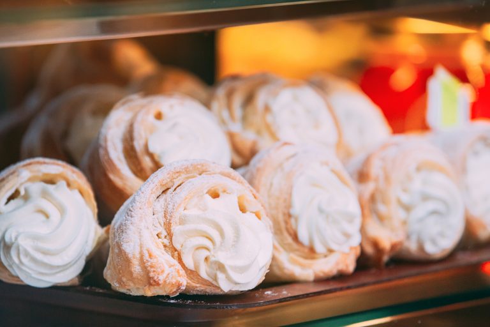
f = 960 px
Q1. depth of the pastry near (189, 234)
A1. Roughly 42.7 centimeters.

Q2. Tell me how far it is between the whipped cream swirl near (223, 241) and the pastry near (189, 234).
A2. Roughly 1.6 centimeters.

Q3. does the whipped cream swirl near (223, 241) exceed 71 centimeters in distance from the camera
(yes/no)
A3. No.

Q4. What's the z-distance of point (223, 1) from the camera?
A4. Roughly 44.9 centimeters.

